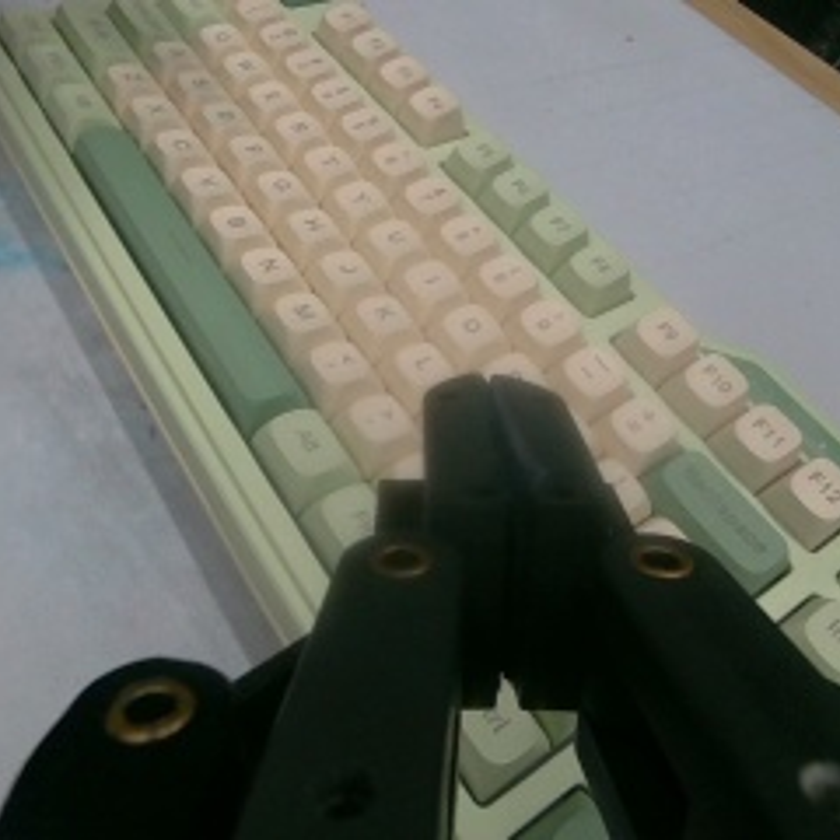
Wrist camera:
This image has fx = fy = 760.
**Work out whether the space bar at [260, 393] or the keyboard at [327, 250] is the more distant one. Answer in JSON.**
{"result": "keyboard"}

**Quick check: width of the space bar at [260, 393] in metres? Answer in JSON.**
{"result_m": 0.017}

**Now find how far the keyboard at [327, 250] is from the space bar at [260, 393]. Report lengths in metres. Answer in JSON.**
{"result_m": 0.055}

